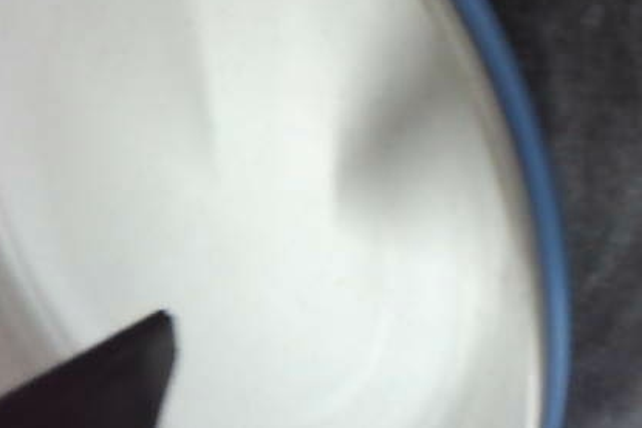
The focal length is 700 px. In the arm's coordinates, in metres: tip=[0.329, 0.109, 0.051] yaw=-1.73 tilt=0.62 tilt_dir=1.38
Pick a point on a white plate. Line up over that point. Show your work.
White plate: pixel (206, 99)
Where the gripper would land: (476, 289)
Gap right in the image: about -0.071 m
Gap up in the image: about 0.027 m
Image right, in the arm's axes = (cos(yaw), sin(yaw)) = (cos(-1.73), sin(-1.73)) = (-0.159, -0.987)
Image up, in the arm's axes = (-sin(yaw), cos(yaw)) = (0.987, -0.159)
Move = gap right * image right + gap up * image up = -0.071 * (-0.159, -0.987) + 0.027 * (0.987, -0.159) = (0.038, 0.066) m
Goal = tip + move = (0.329, 0.109) + (0.038, 0.066) = (0.367, 0.175) m
Length of the move = sqrt(0.038^2 + 0.066^2) = 0.076 m
Lined up to begin with (within 0.02 m)? 0.076 >= 0.02, so no
